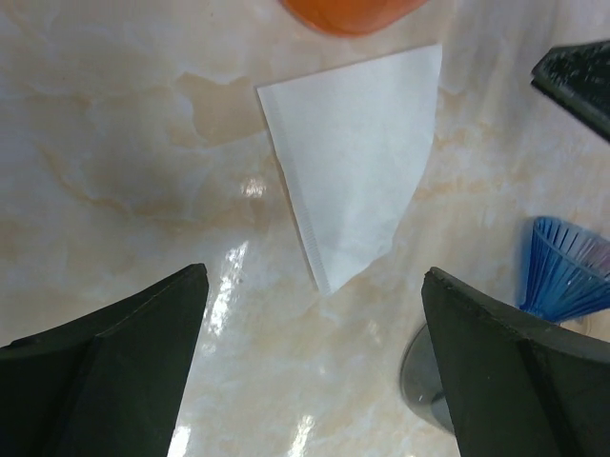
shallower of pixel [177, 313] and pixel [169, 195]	pixel [177, 313]
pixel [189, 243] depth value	7 inches
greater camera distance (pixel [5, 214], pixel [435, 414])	pixel [435, 414]
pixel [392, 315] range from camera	10 inches
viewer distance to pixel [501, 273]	12 inches
